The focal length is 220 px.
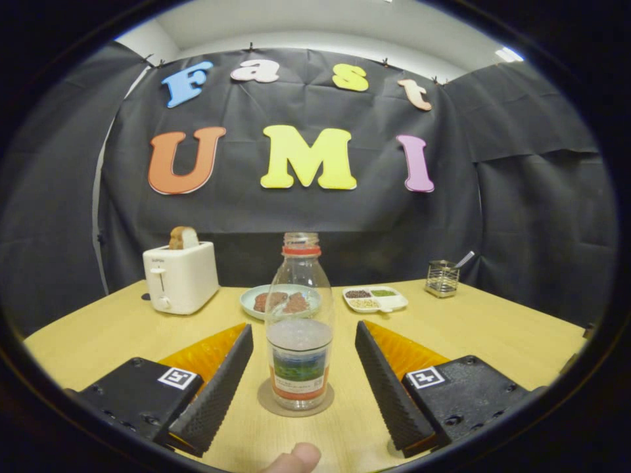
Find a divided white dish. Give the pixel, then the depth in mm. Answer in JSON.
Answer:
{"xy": [375, 299], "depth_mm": 519}

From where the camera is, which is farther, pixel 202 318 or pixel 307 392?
pixel 202 318

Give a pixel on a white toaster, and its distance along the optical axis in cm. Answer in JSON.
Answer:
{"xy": [181, 277], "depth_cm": 38.0}

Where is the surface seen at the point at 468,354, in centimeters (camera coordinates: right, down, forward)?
(25.9, 21.7, 23.2)

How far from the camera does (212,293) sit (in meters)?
0.52

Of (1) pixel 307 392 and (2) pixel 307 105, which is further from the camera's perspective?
(2) pixel 307 105

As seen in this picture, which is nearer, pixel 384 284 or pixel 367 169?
pixel 384 284

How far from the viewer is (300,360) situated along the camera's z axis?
5.69 inches

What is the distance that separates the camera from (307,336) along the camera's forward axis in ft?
0.48

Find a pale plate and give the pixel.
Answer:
(249, 301)

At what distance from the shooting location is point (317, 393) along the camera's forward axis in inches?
6.19

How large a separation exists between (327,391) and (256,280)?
0.54 m

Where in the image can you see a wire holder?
(442,278)

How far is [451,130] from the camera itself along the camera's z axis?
0.91 meters

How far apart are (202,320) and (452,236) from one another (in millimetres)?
1067

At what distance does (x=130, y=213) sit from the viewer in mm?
580

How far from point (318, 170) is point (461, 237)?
78.4cm

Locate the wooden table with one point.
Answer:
[488, 335]

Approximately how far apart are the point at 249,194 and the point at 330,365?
0.62 meters

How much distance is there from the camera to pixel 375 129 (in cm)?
82.0

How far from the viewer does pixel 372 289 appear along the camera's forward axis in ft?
1.96

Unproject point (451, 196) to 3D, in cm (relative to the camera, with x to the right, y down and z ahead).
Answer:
(67.8, -23.2, 90.0)

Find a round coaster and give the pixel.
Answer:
(296, 412)
